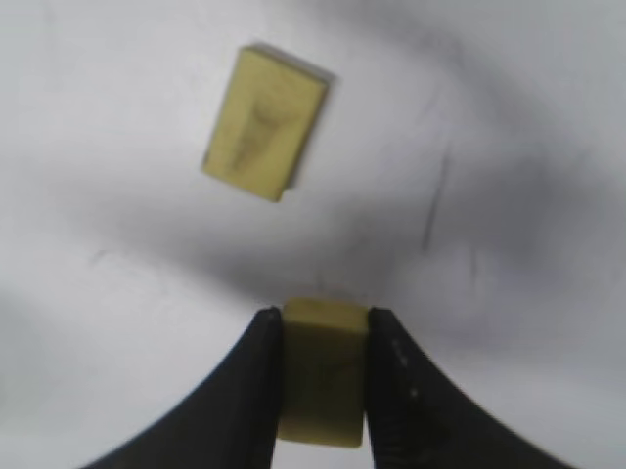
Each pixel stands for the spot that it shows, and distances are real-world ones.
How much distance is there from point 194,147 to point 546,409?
0.13 metres

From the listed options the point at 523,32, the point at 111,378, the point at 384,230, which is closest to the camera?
the point at 523,32

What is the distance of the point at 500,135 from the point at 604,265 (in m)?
0.05

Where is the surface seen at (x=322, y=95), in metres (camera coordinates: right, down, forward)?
(0.002, -0.028, 0.112)

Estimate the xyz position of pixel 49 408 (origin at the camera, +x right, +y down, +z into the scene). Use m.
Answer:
(-0.085, 0.062, 0.156)

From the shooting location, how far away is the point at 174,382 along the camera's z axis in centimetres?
14.9

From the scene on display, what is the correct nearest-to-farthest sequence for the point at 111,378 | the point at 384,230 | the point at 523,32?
the point at 523,32 < the point at 384,230 < the point at 111,378

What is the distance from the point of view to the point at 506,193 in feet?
0.39

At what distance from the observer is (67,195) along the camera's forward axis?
5.01 inches

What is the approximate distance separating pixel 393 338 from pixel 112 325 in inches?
3.42

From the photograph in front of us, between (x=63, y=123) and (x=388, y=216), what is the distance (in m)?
0.08

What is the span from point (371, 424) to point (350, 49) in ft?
0.28

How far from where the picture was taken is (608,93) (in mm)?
109

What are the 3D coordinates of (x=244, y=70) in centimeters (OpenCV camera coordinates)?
(-1.5, -3.1, 10.1)

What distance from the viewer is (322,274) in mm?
132

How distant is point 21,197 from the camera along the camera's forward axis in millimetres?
128

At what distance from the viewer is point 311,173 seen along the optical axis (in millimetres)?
121

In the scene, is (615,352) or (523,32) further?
(615,352)

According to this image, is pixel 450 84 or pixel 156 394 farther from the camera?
pixel 156 394

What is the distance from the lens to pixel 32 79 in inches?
4.55

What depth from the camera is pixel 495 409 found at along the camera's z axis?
0.479ft

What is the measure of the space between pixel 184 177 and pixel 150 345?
55 millimetres

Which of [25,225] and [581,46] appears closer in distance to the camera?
[581,46]
